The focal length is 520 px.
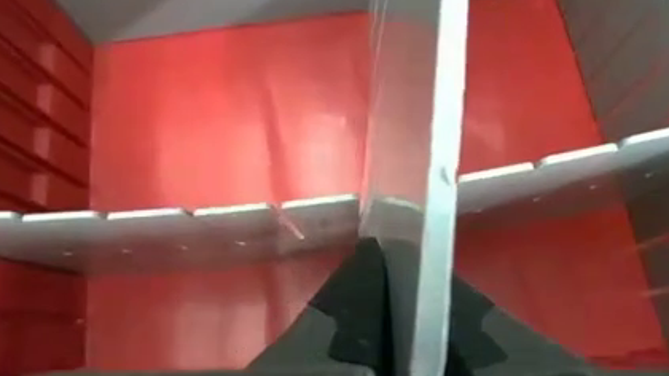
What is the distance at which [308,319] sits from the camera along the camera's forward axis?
71 millimetres

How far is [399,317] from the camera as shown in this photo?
0.235 feet

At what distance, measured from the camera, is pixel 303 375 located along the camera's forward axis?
36 mm

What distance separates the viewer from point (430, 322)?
6.2 cm

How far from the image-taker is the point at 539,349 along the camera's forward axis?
0.062 metres

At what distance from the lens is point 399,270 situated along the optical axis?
7.7cm

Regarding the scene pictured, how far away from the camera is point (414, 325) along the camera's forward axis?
2.47 inches
